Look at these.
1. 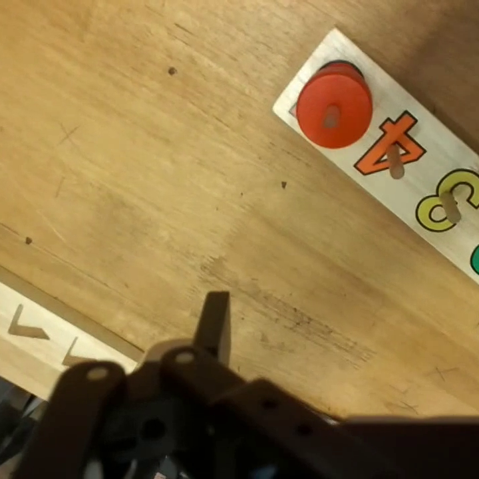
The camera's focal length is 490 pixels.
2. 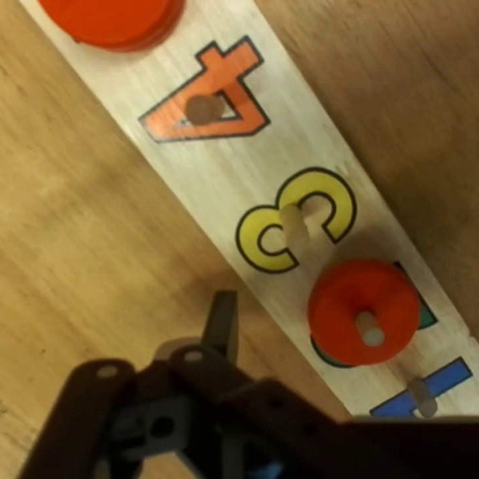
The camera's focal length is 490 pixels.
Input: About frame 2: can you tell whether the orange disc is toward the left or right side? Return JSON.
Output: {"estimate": "right"}
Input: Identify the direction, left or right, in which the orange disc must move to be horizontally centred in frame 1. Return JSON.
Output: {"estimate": "left"}
